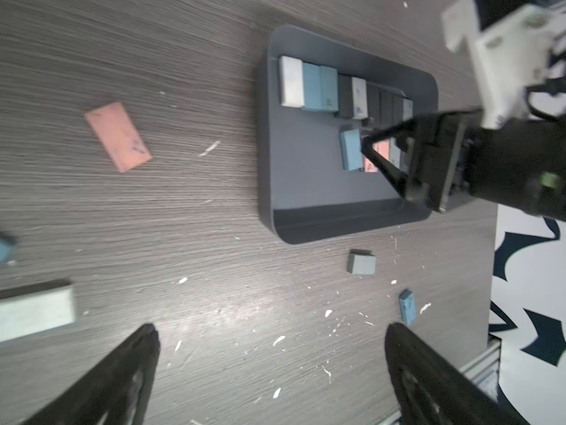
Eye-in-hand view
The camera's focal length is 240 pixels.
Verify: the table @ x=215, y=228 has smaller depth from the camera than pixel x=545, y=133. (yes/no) no
